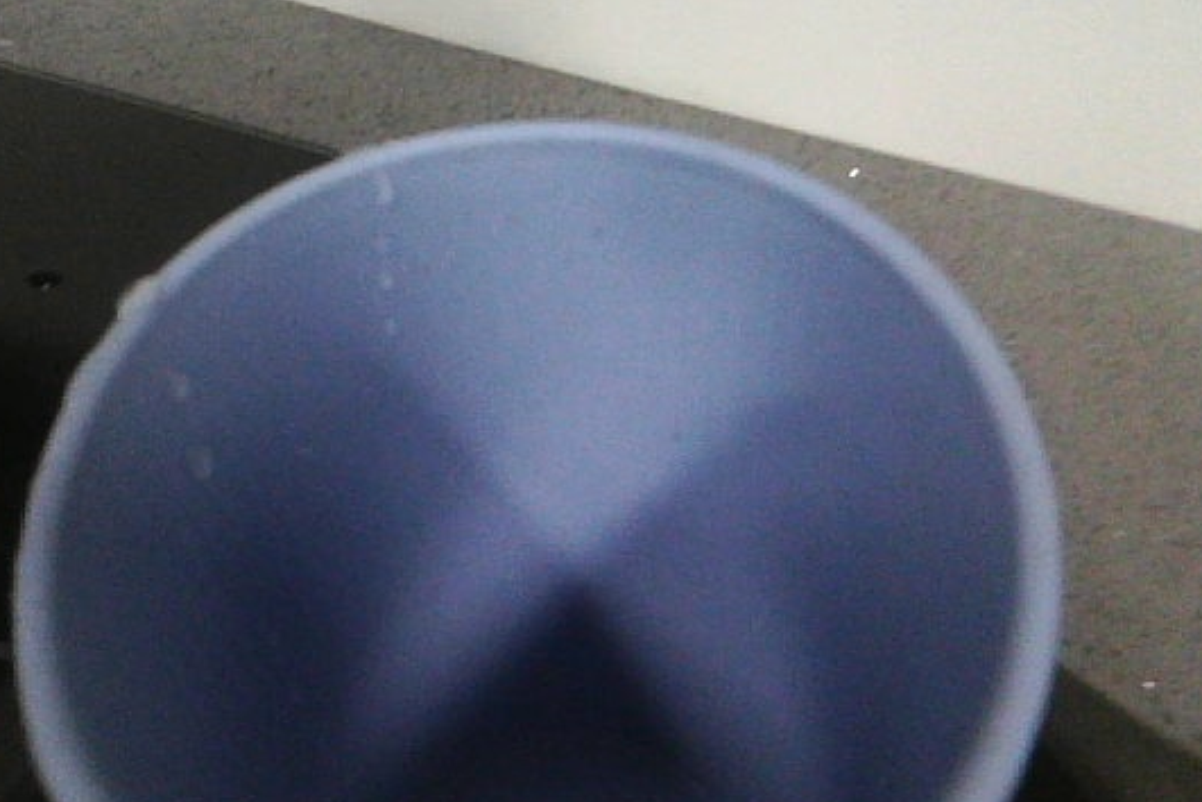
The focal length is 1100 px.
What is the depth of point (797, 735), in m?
0.086
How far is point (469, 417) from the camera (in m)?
0.127
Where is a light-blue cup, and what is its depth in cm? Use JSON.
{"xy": [544, 517], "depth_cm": 14.0}
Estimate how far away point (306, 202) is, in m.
0.108
